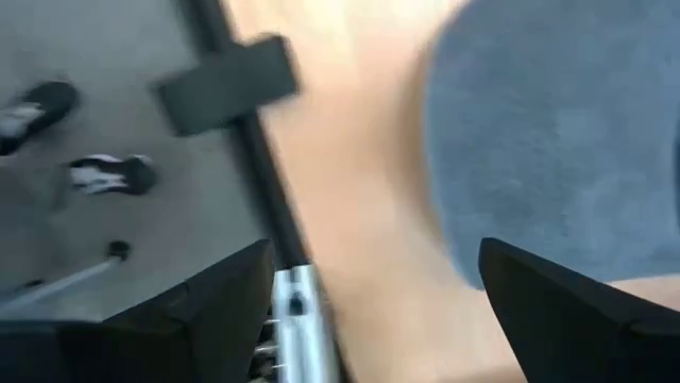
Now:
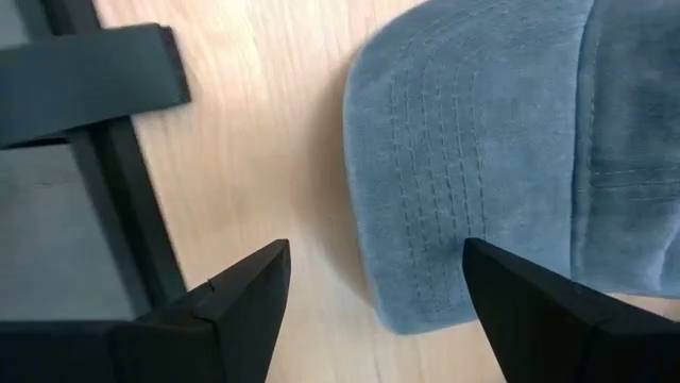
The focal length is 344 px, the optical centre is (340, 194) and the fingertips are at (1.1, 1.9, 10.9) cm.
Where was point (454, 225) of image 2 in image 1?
[527, 193]
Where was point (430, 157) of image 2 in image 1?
[505, 131]
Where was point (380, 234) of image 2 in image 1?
[453, 201]
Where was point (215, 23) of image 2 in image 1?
[317, 24]
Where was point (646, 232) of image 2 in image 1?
out of view
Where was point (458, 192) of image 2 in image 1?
[532, 163]
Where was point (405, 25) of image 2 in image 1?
out of view
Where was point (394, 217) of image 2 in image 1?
[466, 186]
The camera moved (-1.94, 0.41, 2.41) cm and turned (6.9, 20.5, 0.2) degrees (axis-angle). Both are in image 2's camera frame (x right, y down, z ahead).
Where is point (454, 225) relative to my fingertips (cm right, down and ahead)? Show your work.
In image 1: (527, 193)
Lens distortion: small
Corrected for the turn = (527, 193) rotated by (-6.9, -20.5, -0.2) degrees = (389, 232)
Disparity in x = 389 - 454 = -65 px
Pixels from centre = 389 - 340 = 49 px
Depth = (focal length * move right - pixels from centre * move ahead) / disparity = (344 * (-1.94) - 49 * 2.41) / (-65) = (-667.36 - 118.09) / (-65) = -785.45 / (-65) = 12.1 cm
Right of the camera = (x - centre x) * depth / focal length = (454 - 340) * 12.1 / 344 = 4.0 cm
Down from the camera = (y - centre y) * depth / focal length = (225 - 194) * 12.1 / 344 = 1.1 cm
Offset = (right, down, depth) - fingertips = (4.0, 1.1, 12.1) - (1.1, 1.9, 10.9) = (2.9, -0.8, 1.2) cm
Between the fingers? maybe
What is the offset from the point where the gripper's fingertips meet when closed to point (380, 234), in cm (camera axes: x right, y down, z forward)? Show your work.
In image 1: (453, 201)
Lens distortion: small
Corrected for the turn = (453, 201) rotated by (-6.9, -20.5, -0.2) degrees = (326, 242)
Disparity in x = 326 - 380 = -54 px
Pixels from centre = 326 - 340 = -14 px
Depth = (focal length * move right - pixels from centre * move ahead) / disparity = (344 * (-1.94) - (-14) * 2.41) / (-54) = (-667.36 - (-33.74)) / (-54) = -633.62 / (-54) = 11.7 cm
Right of the camera = (x - centre x) * depth / focal length = (380 - 340) * 11.7 / 344 = 1.4 cm
Down from the camera = (y - centre y) * depth / focal length = (234 - 194) * 11.7 / 344 = 1.4 cm
Offset = (right, down, depth) - fingertips = (1.4, 1.4, 11.7) - (1.1, 1.9, 10.9) = (0.3, -0.5, 0.8) cm
Between the fingers? maybe
